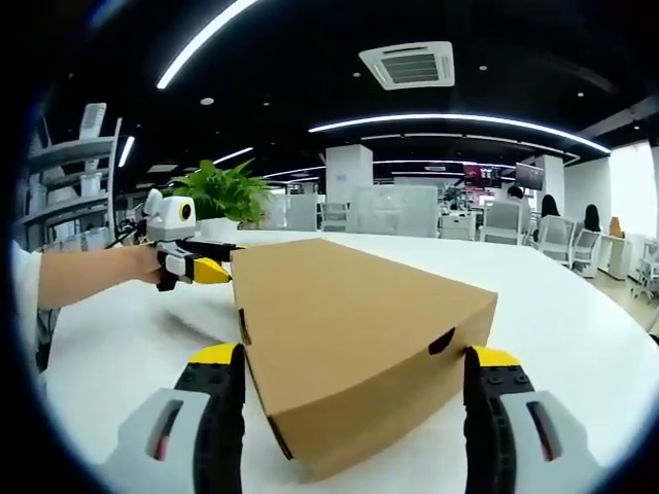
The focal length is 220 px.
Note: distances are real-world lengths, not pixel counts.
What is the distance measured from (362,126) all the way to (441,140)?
2.033m

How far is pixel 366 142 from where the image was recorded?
497.0 cm

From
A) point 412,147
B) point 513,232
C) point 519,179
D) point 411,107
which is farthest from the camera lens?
point 412,147

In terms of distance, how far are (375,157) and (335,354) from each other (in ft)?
18.902

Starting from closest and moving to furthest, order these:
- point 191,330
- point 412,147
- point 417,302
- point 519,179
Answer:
1. point 417,302
2. point 191,330
3. point 519,179
4. point 412,147

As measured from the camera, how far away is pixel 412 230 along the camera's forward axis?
1003 millimetres

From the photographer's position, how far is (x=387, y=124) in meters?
3.894

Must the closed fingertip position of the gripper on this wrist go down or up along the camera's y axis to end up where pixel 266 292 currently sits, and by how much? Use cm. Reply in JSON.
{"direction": "up", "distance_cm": 2.5}

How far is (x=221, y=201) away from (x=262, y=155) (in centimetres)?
506.2

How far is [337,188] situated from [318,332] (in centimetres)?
520.9

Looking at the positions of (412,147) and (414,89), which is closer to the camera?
(414,89)

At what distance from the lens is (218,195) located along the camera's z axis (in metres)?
0.605

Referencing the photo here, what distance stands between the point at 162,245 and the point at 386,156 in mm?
5687

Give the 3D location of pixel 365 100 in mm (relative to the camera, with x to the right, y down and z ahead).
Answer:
(322, -2354, 2787)

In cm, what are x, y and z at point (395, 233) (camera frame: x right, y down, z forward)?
(25.1, -8.7, 103.7)

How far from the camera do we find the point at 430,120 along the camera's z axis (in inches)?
138.85

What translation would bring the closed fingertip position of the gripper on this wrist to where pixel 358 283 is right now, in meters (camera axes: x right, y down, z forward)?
(0.000, -0.030, 0.040)

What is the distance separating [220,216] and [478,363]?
0.760 meters

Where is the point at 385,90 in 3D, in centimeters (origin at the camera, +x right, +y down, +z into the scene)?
(58.6, -229.2, 242.5)

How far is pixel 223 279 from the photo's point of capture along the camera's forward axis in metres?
0.210

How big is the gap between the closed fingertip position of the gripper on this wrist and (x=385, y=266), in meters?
0.095

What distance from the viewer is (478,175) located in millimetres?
2672

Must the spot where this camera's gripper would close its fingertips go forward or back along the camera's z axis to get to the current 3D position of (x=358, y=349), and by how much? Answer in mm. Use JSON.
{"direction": "back", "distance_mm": 39}

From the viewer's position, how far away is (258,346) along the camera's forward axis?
89mm

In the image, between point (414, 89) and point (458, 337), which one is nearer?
point (458, 337)

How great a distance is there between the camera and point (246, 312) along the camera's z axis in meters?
0.120

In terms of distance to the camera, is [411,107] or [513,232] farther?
[411,107]
